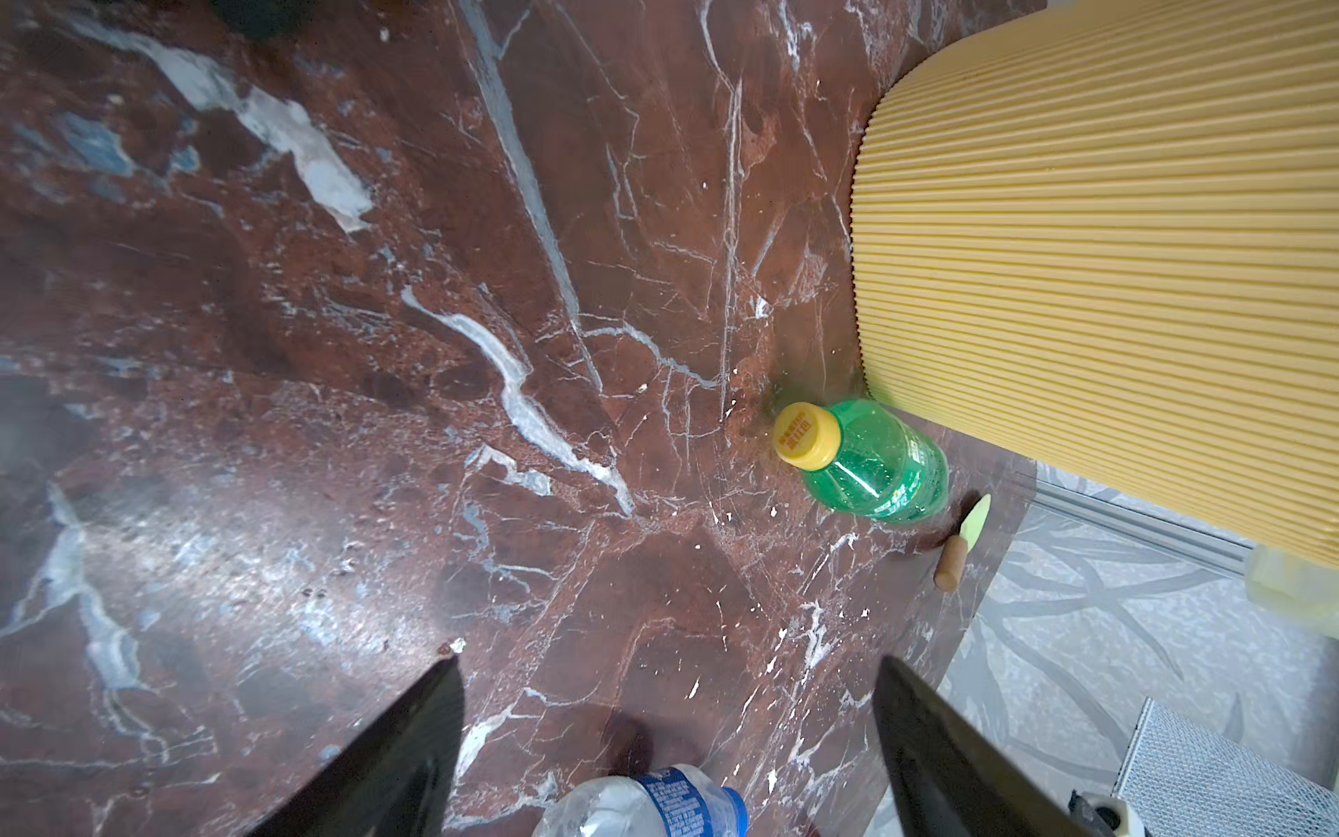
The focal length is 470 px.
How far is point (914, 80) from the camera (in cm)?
25.5
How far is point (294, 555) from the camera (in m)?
0.140
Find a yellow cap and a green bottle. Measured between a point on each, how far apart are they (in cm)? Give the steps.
Yellow cap: pixel (806, 431), depth ~ 22.9 cm
Green bottle: pixel (876, 472), depth ~ 24.6 cm
Difference in the image plane ~ 4.6 cm
Depth difference = 24.6 - 22.9 = 1.7 cm
Straight-line distance = sqrt(difference in the image plane**2 + depth difference**2) = sqrt(4.6**2 + 1.7**2) = 4.9 cm
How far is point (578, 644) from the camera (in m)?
0.221
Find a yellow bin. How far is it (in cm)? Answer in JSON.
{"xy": [1095, 193], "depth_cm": 18.2}
